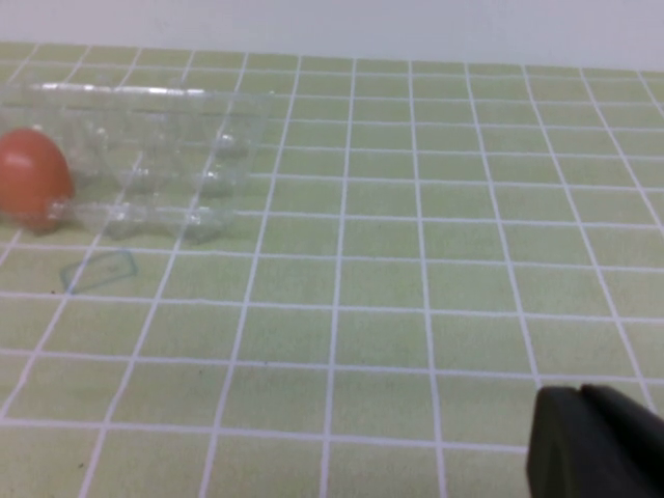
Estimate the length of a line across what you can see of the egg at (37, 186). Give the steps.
True size: about 6.0 cm
Edge pixels: (37, 131), (37, 231)
Apparent size = 231 - 131 = 100 px
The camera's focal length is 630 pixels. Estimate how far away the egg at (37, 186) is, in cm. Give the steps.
Distance = focal length * true size / apparent size = 630 * 6.0 / 100 = 37.8 cm
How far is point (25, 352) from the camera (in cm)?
31.3
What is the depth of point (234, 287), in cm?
34.9
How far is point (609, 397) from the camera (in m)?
0.109
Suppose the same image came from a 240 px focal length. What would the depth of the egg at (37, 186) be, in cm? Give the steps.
Distance = focal length * true size / apparent size = 240 * 6.0 / 100 = 14.4 cm
